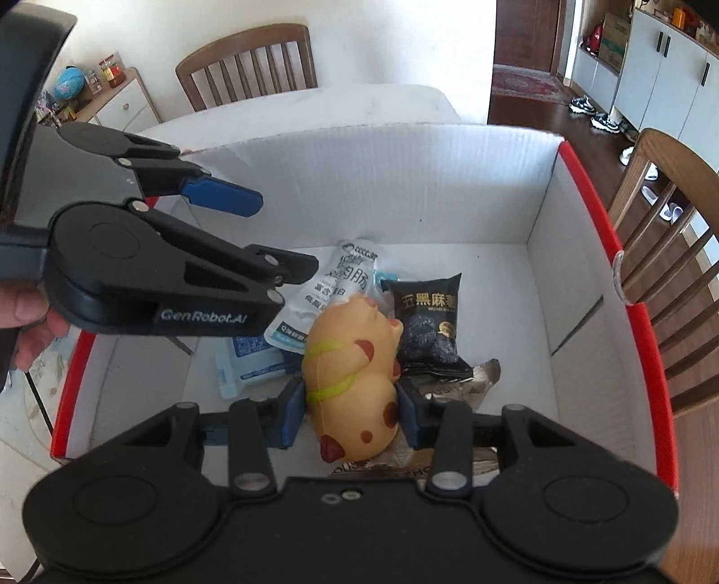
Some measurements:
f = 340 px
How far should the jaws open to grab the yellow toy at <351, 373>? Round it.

4 cm

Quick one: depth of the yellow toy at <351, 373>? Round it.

13 cm

